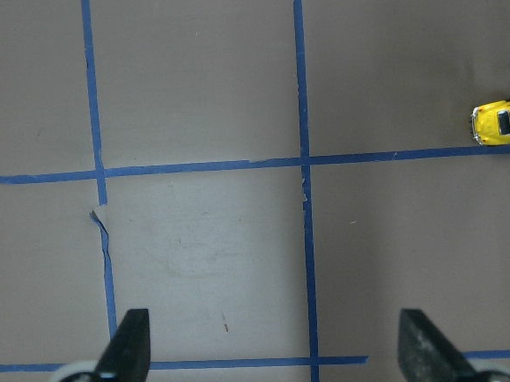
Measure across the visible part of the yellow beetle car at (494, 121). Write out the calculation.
Real size ≈ 4.5 cm
Edges: (494, 102), (494, 144)
Size in pixels = 144 - 102 = 42 px
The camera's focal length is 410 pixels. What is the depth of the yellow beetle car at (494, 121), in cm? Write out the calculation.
Depth = focal length · real size / size in pixels = 410 · 4.5 / 42 = 43.9 cm
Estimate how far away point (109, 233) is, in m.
0.495
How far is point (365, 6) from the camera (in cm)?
45.6
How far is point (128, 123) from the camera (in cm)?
48.2
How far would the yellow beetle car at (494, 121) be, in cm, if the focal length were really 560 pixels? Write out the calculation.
Depth = focal length · real size / size in pixels = 560 · 4.5 / 42 = 60.0 cm
